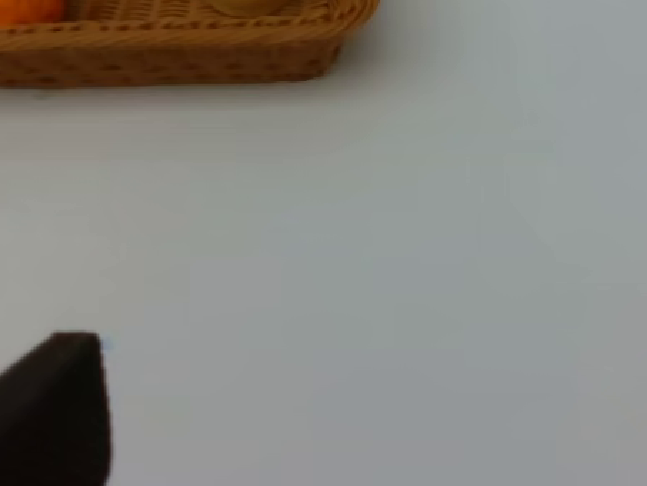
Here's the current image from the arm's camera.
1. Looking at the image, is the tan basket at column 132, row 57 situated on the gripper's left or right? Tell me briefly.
Confirmed: left.
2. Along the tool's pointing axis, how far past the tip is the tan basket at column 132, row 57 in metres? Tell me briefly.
That'd be 0.394 m.
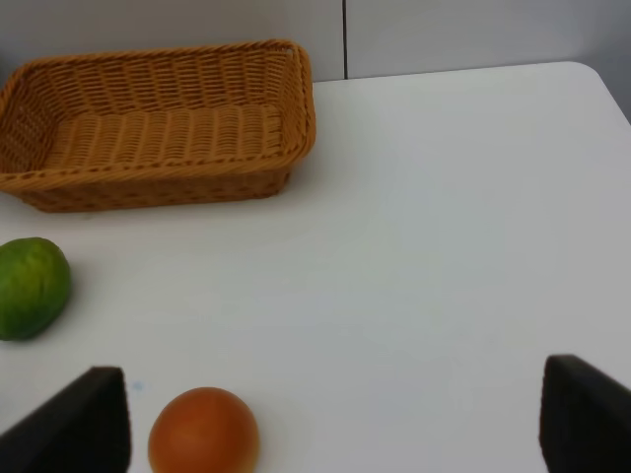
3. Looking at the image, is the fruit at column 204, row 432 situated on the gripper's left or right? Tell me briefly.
Confirmed: left.
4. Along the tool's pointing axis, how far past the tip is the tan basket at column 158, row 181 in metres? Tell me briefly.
That'd be 0.379 m.
